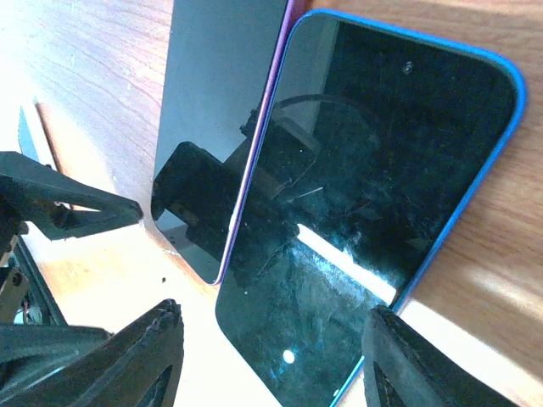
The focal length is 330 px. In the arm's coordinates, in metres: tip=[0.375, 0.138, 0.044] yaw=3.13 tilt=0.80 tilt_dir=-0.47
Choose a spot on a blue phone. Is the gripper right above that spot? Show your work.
Blue phone: pixel (391, 120)
Spot straight below the gripper: (327, 287)
Error right in the image ≈ 0.020 m
Error up in the image ≈ 0.054 m
Image right, in the arm's axes = (cos(yaw), sin(yaw)) = (cos(3.13), sin(3.13)) = (-1.000, 0.012)
Image up, in the arm's axes = (-sin(yaw), cos(yaw)) = (-0.012, -1.000)
Move = error right × image right + error up × image up = 0.020 × (-1.000, 0.012) + 0.054 × (-0.012, -1.000) = (-0.021, -0.054) m
Goal = tip + move = (0.375, 0.138) + (-0.021, -0.054) = (0.354, 0.084) m
Length of the move = √((-0.021)² + (-0.054)²) = 0.058 m
Lined up (within 0.02 m)? 0.058 ≥ 0.02, so no
